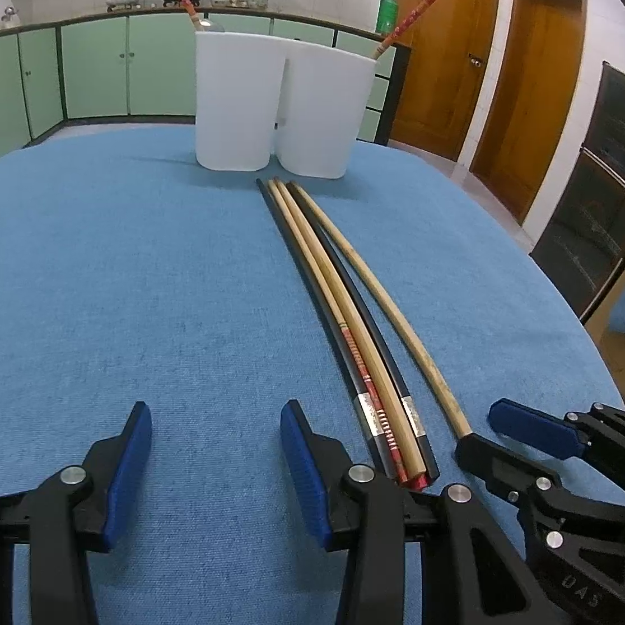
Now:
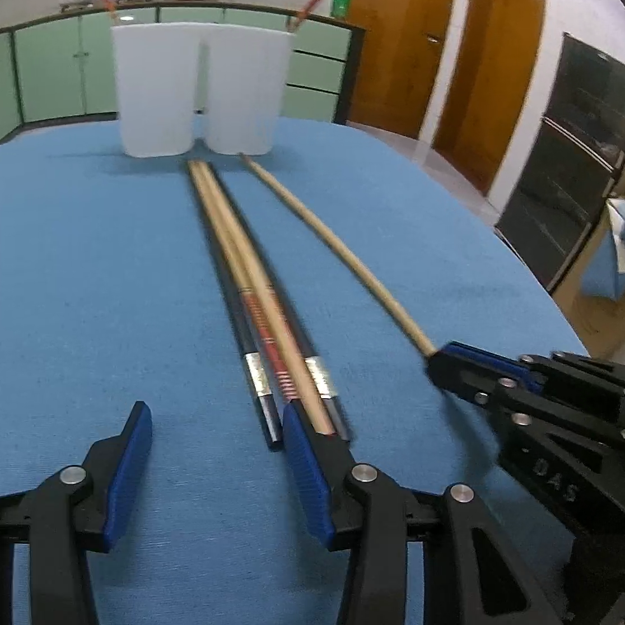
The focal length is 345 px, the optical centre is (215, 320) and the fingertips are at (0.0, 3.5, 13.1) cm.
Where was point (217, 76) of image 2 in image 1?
[297, 94]
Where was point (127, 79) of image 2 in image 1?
[207, 88]
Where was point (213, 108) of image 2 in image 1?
[290, 127]
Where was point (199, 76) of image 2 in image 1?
[282, 93]
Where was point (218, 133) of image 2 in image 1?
[294, 152]
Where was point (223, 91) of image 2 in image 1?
[302, 110]
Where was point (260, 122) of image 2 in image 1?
[337, 145]
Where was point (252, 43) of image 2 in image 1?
[336, 65]
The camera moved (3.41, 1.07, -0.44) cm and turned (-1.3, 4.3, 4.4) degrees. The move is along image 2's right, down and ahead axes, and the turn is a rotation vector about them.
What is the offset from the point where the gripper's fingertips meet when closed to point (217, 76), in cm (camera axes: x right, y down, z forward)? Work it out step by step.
Match in image 1: (297, 94)
Lens distortion: too large to triangulate
Depth by eye ≈ 22.9 cm
Right of the camera ≈ 0.1 cm
Down from the camera ≈ -19.8 cm
Offset = (right, down, depth) − fingertips = (0.1, -19.8, 22.9) − (0.0, 3.5, 13.1) = (0.1, -23.3, 9.8) cm
Between the fingers? no
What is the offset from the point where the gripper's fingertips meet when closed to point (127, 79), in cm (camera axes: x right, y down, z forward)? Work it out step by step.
Match in image 1: (207, 88)
Lens distortion: too large to triangulate
Depth by eye ≈ 21.7 cm
Right of the camera ≈ -6.9 cm
Down from the camera ≈ -19.1 cm
Offset = (right, down, depth) − fingertips = (-6.9, -19.1, 21.7) − (0.0, 3.5, 13.1) = (-6.9, -22.6, 8.6) cm
Between the fingers? no
